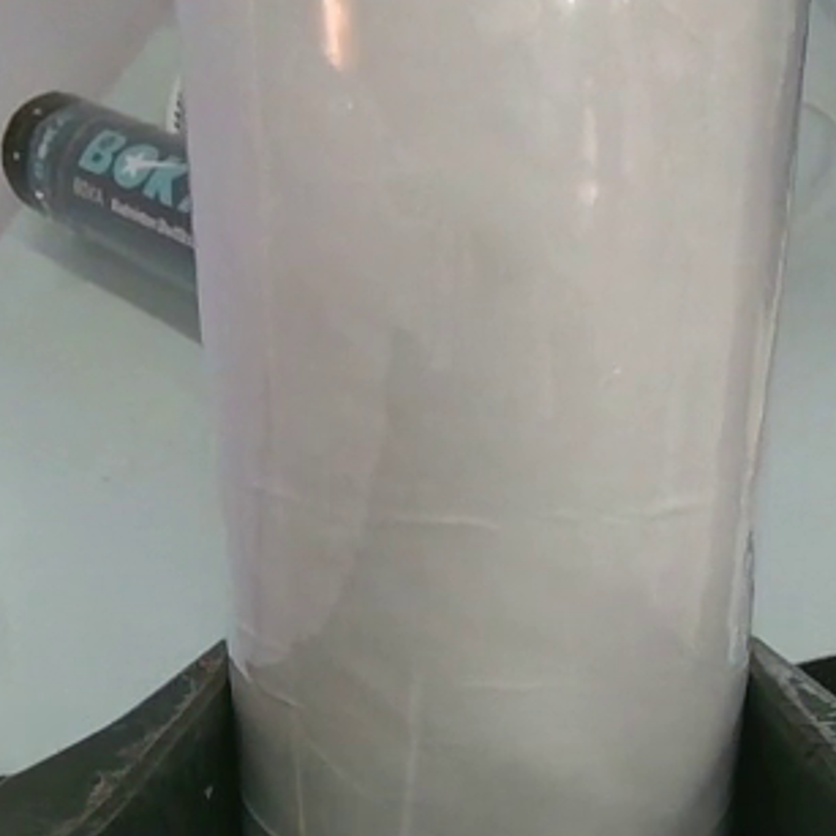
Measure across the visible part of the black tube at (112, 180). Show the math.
True span ≈ 6.1 cm
Opposite edges: (85, 235), (141, 123)
Span in pixels = √((141 − 85)² + (235 − 123)²) = 125 px
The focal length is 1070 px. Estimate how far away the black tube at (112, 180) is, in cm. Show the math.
Depth = focal length × true span ÷ span in pixels = 1070 × 6.1 ÷ 125 = 52.2 cm
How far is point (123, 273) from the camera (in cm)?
57.1
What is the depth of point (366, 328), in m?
0.092
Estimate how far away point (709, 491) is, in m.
0.103
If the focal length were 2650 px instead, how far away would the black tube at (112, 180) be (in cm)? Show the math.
Depth = focal length × true span ÷ span in pixels = 2650 × 6.1 ÷ 125 = 129.3 cm
